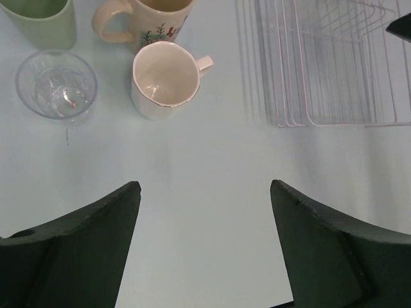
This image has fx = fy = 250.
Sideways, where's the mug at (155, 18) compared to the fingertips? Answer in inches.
It comes to 2.3 inches left.

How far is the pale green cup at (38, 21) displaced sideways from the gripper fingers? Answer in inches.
Best guess: 7.2 inches left.

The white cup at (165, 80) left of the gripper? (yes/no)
Yes

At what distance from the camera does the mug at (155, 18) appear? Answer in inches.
11.6 inches or so.

